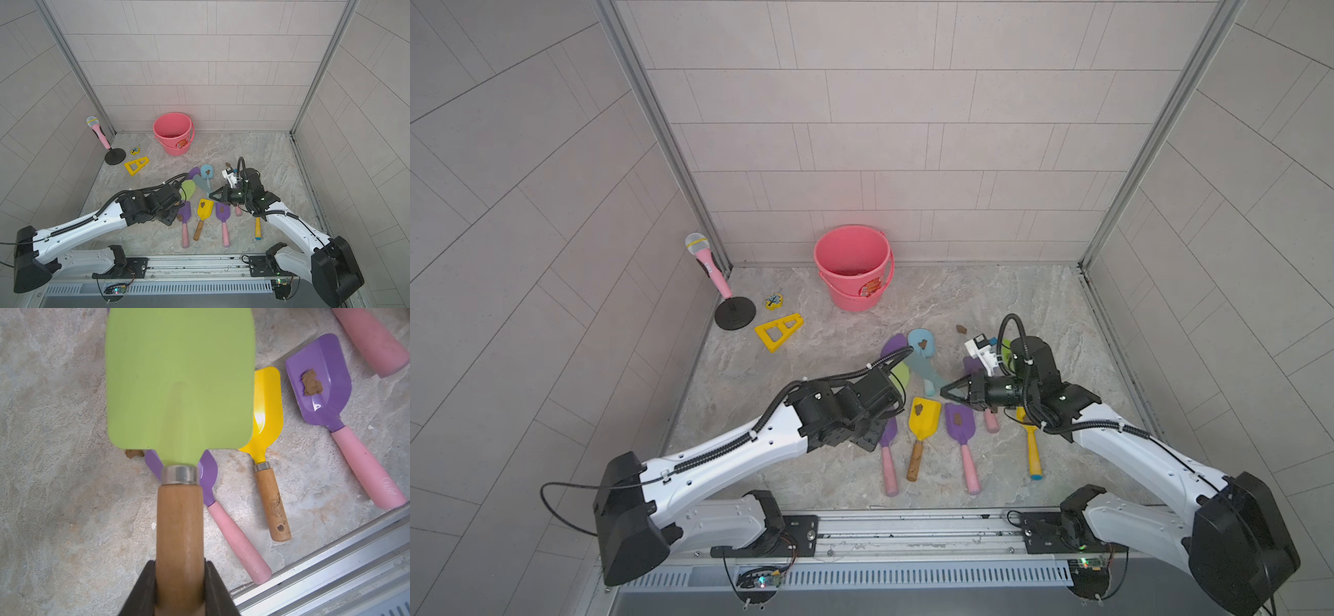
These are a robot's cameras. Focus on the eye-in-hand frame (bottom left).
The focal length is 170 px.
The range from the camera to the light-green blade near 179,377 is 8.7 cm.
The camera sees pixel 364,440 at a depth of 25.2 cm.
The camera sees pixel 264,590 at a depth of 23.7 cm.
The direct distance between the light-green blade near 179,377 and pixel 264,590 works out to 26.7 cm.
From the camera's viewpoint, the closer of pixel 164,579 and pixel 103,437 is pixel 164,579.
